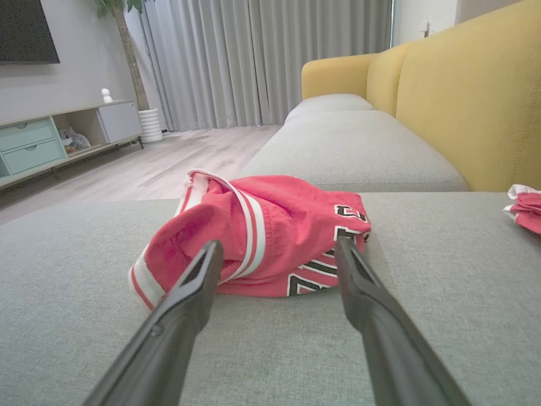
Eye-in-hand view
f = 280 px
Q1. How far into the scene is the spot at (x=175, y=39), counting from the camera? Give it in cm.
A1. 359.0 centimetres

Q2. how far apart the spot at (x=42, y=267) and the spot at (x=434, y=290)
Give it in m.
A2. 0.435 metres

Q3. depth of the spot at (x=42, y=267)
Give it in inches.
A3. 13.1 inches

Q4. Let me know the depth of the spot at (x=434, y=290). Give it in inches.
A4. 9.0 inches

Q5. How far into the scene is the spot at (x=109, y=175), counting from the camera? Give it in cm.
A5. 220.1 centimetres

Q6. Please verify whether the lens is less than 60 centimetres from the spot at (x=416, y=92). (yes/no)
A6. no

